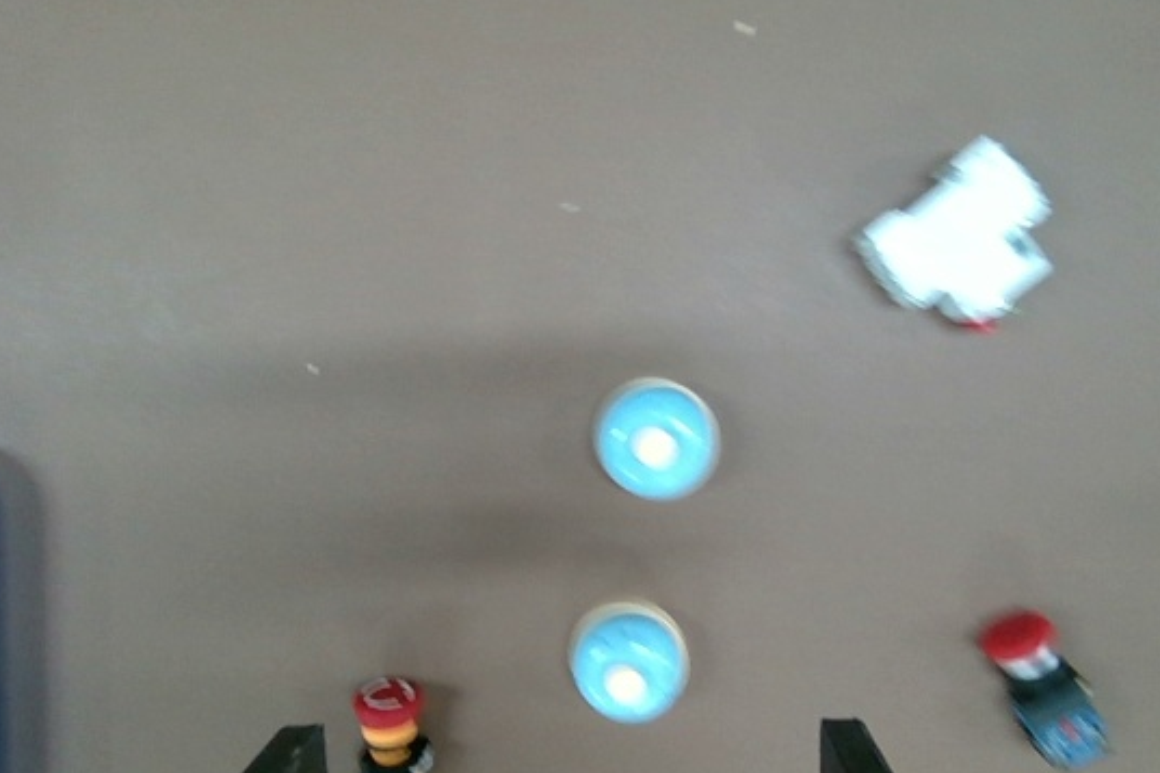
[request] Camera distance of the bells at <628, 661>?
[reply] The z-distance from the camera to the bells at <628, 661> is 0.439 m.
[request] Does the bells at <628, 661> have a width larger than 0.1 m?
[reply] No.
